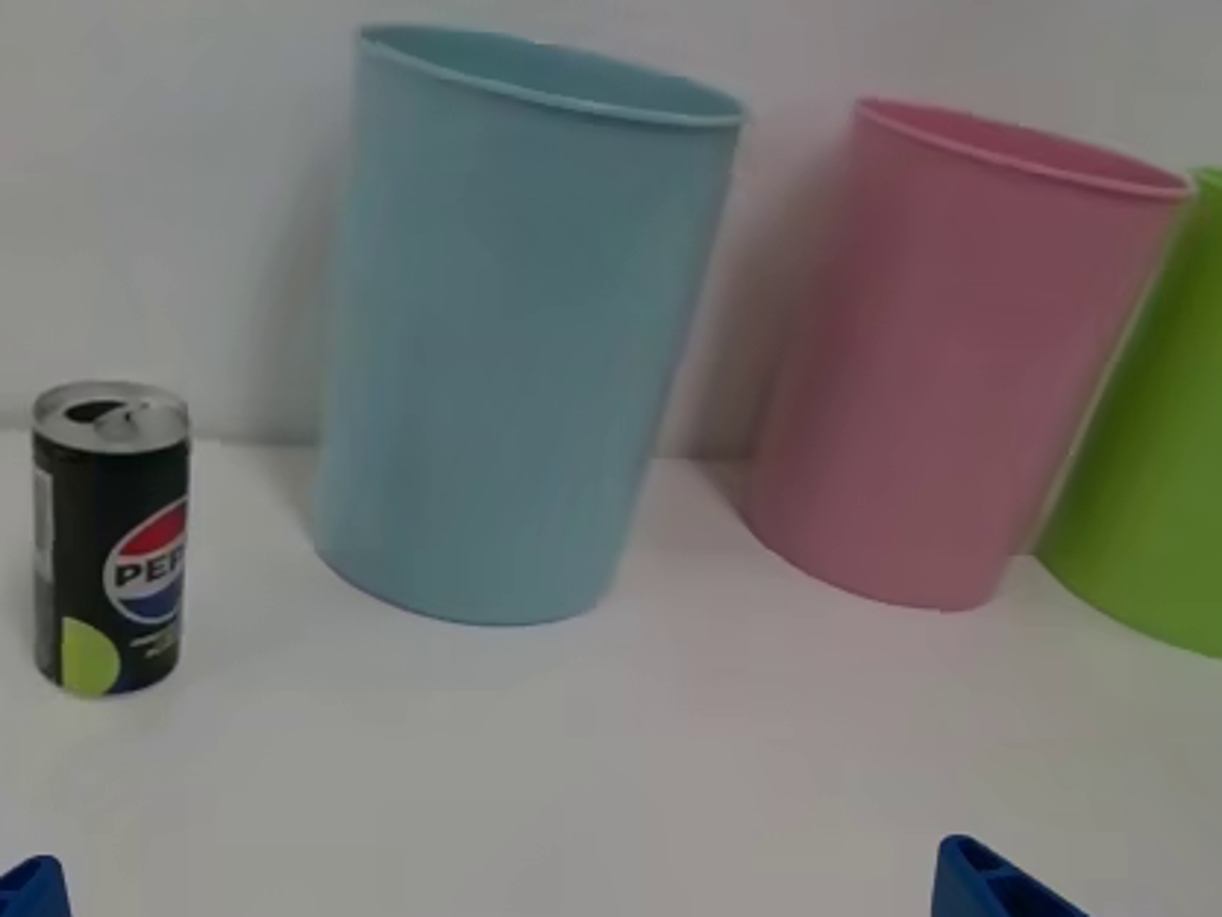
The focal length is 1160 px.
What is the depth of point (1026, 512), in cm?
59.7
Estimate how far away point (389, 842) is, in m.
0.382
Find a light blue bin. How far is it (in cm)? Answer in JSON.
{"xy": [518, 324], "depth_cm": 43.7}
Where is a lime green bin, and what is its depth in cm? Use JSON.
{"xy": [1150, 462], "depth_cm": 60.6}
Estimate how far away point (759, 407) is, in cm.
70.8
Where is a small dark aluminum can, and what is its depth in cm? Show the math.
Position in the image: (113, 539)
Opposite edges: (110, 383), (110, 698)
Apparent size = 698 − 383 = 315 px
True size ≈ 11.2 cm
Depth = focal length × true size ÷ apparent size = 1160 × 11.2 ÷ 315 = 41.2 cm
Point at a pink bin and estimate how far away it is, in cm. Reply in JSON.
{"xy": [959, 357], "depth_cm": 53.4}
